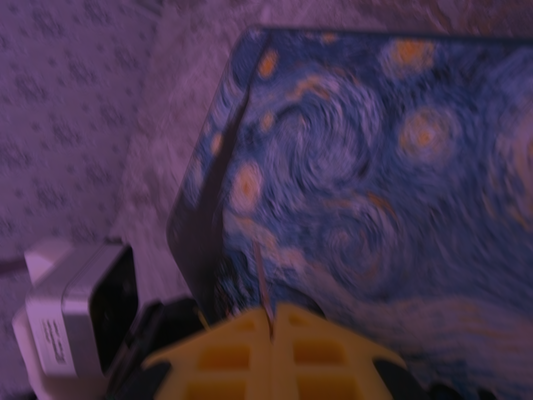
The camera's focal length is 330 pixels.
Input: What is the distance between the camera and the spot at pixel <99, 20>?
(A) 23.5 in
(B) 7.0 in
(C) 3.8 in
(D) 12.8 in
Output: A
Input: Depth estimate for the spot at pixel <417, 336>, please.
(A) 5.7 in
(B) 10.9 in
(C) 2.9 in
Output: C
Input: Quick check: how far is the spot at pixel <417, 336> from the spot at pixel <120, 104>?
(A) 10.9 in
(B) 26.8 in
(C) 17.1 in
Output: B
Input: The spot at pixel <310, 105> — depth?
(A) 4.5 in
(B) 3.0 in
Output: A
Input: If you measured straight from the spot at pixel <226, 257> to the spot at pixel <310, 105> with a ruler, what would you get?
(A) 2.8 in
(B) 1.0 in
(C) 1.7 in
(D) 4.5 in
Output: A
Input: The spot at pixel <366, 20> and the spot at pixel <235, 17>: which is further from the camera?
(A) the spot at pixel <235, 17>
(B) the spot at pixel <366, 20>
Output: A
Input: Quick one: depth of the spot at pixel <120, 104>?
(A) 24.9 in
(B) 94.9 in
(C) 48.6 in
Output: A
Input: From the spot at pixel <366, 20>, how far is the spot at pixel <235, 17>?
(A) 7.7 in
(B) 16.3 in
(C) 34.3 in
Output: A
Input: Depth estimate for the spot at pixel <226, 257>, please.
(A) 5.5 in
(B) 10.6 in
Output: A
